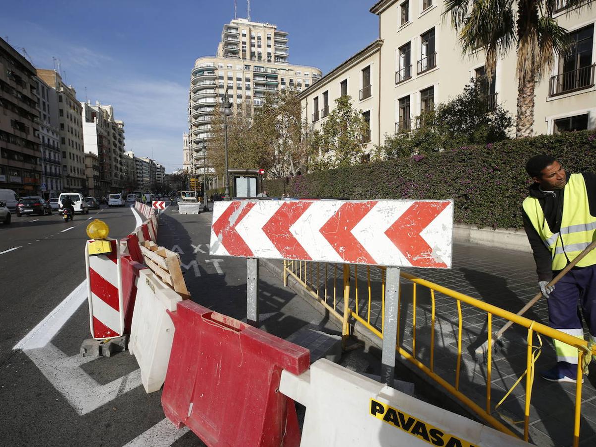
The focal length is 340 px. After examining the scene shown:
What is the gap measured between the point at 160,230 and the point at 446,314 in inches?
537

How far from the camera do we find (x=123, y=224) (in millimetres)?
17761

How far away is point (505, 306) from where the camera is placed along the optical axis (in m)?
4.77

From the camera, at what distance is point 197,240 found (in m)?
12.2

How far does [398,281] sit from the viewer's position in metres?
2.41

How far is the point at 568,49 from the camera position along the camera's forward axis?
973cm

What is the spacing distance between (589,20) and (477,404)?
16.3 metres

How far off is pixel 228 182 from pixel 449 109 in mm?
13322

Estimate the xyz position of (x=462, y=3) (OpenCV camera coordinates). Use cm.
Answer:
(460, -617, 959)

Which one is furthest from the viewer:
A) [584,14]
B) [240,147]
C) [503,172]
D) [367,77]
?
[240,147]

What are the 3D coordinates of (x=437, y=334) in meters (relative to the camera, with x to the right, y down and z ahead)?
(1.56, 1.24, 3.84)

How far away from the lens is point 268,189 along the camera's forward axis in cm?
3373

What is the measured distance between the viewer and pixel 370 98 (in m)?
24.3

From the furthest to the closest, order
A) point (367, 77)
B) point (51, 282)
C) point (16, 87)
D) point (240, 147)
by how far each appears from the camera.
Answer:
point (16, 87) → point (240, 147) → point (367, 77) → point (51, 282)

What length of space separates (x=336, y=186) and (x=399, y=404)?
17159 millimetres

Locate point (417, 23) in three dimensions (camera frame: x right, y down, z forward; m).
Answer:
(7.01, -11.78, 20.11)

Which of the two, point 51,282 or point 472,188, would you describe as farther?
point 472,188

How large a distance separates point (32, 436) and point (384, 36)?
26.0 m

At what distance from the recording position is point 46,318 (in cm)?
452

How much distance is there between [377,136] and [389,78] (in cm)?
371

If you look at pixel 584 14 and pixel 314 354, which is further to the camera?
pixel 584 14

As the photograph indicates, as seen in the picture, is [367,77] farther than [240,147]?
No

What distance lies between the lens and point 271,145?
98.4ft
